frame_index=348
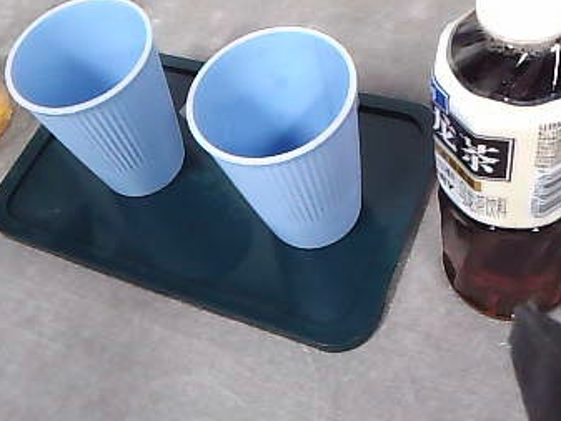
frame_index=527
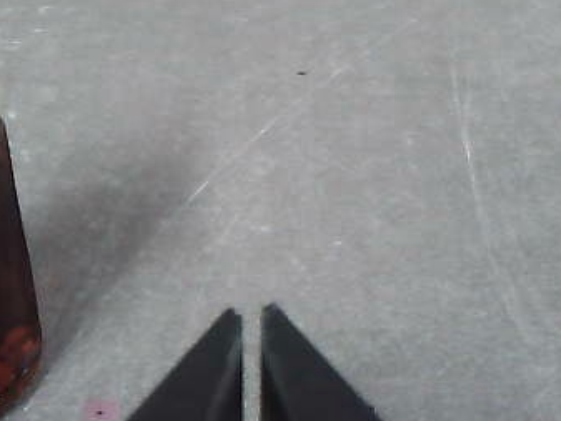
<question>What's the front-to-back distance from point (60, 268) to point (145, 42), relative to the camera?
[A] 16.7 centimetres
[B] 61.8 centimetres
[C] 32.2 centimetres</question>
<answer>[A] 16.7 centimetres</answer>
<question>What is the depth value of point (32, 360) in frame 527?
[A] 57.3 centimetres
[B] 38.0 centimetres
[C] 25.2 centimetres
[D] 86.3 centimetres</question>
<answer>[C] 25.2 centimetres</answer>
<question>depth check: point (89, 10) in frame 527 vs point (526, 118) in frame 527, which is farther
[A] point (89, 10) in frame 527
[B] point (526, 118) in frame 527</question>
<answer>[A] point (89, 10) in frame 527</answer>
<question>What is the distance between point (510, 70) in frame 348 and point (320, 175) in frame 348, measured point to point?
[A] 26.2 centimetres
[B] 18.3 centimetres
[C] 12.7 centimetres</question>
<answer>[C] 12.7 centimetres</answer>
